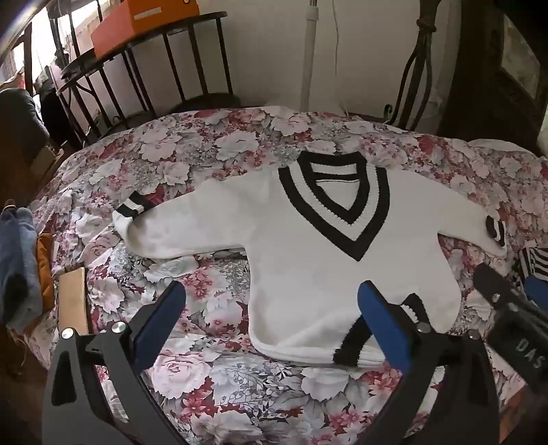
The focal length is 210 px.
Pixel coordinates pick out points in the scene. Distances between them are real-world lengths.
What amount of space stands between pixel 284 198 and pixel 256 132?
8.22 inches

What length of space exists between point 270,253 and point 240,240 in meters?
0.06

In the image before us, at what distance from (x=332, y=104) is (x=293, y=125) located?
1.652ft

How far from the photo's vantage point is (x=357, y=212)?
371 millimetres

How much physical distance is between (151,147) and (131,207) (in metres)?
0.20

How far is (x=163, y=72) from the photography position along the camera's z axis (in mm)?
749

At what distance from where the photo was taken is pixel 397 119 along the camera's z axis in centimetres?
69.3

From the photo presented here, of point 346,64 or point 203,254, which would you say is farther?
point 346,64

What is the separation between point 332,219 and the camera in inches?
14.57

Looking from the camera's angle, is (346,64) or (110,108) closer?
(346,64)

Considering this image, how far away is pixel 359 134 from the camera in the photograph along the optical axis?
17.68 inches

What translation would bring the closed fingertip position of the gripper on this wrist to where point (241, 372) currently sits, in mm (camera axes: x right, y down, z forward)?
(-31, 121, 52)

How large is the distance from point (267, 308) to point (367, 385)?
0.17 m

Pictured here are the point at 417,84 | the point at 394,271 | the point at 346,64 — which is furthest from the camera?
the point at 346,64

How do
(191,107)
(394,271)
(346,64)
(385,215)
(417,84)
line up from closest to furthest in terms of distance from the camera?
(394,271) → (385,215) → (417,84) → (346,64) → (191,107)

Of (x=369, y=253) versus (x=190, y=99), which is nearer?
(x=369, y=253)

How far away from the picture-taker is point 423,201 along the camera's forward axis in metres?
0.34

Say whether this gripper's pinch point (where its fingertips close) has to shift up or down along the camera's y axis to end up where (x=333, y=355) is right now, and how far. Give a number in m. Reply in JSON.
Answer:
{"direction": "down", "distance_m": 0.103}

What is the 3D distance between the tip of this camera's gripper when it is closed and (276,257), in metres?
0.20

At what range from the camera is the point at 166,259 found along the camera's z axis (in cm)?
33.1

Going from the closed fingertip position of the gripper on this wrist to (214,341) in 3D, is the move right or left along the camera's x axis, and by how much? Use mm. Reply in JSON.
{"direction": "left", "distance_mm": 78}

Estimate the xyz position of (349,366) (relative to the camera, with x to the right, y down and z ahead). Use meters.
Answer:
(0.086, 0.155, 0.181)

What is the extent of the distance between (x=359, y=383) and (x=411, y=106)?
0.85 metres

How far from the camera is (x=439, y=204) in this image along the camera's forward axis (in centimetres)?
33.6

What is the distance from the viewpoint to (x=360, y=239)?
341 mm

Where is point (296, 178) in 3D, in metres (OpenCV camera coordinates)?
(0.052, -0.096, 0.427)

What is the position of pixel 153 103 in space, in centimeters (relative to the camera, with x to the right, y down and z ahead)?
(-65.8, -68.6, 90.0)
